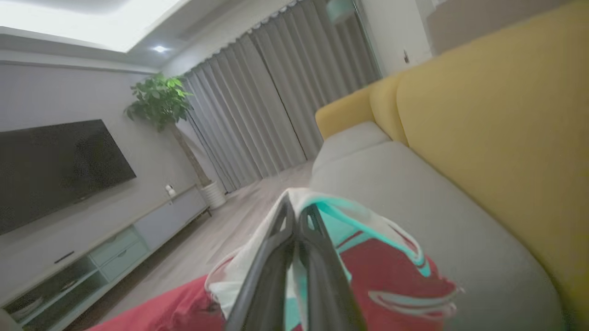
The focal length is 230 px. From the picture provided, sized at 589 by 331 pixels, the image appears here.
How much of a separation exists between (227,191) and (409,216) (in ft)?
12.716

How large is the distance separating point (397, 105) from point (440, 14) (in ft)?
1.520

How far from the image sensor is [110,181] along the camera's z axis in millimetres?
2336

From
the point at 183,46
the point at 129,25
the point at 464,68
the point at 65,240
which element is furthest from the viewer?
the point at 183,46

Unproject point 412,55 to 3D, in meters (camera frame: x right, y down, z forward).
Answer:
(0.873, -0.959, 1.660)

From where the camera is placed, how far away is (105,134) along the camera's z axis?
7.986 ft

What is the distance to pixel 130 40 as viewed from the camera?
2688 millimetres

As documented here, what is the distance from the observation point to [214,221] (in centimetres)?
285.8

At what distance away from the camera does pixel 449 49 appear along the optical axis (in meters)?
1.124

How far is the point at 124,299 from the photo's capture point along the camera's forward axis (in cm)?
182.4

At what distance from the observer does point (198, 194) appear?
10.036 feet

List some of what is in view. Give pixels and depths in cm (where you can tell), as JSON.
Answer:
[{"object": "plant", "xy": [161, 100], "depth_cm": 294.8}, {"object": "TV", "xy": [54, 165], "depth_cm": 193.7}, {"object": "garment", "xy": [387, 266]}]

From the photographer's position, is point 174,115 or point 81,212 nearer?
point 81,212

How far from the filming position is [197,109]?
3.664 meters

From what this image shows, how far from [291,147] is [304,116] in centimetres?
52.4

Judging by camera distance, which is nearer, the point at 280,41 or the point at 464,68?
the point at 464,68

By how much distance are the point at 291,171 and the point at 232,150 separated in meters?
1.117

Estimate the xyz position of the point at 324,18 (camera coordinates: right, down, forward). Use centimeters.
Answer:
(39.6, -220.6, 296.7)
